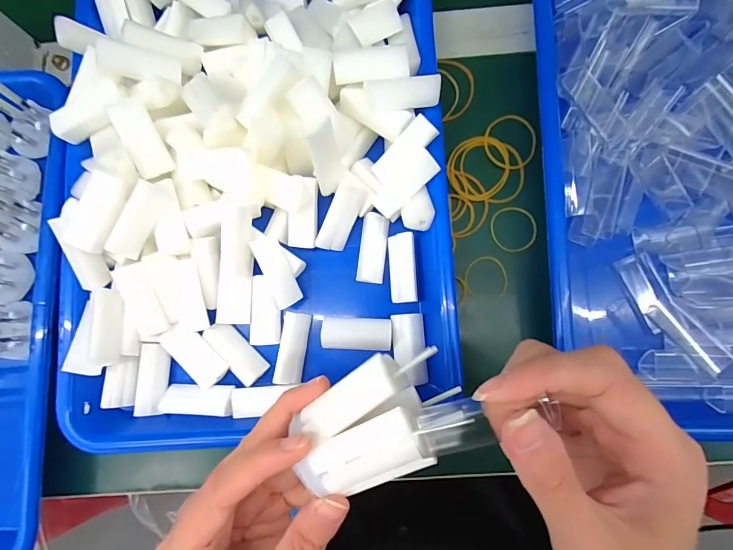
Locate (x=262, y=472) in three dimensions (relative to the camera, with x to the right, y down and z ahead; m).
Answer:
(-0.042, 0.079, 0.153)

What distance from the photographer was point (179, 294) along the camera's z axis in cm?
24.1

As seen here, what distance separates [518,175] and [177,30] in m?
0.26

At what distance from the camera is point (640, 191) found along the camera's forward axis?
249mm

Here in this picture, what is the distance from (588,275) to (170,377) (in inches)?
11.44

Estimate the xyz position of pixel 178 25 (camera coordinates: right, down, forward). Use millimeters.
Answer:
(-129, -171, 262)

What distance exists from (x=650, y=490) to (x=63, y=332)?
309 mm

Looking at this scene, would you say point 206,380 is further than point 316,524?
Yes

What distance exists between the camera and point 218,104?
216mm

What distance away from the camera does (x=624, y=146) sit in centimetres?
25.2

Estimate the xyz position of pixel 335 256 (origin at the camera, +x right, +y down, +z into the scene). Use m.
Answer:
(-0.022, -0.013, 0.265)

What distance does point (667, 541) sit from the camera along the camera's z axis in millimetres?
129

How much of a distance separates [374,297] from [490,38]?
0.712ft

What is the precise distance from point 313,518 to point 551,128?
259 mm

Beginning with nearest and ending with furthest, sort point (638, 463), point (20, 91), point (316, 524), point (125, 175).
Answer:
1. point (638, 463)
2. point (316, 524)
3. point (125, 175)
4. point (20, 91)

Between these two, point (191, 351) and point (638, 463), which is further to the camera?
point (191, 351)

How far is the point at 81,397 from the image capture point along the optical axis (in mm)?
239

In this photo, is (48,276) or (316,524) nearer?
(316,524)

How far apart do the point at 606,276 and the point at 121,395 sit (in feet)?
1.10

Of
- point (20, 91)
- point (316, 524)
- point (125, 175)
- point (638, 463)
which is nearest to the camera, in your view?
point (638, 463)

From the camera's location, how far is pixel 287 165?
257 mm

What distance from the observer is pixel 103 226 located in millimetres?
219

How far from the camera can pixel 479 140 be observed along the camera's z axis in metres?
0.28
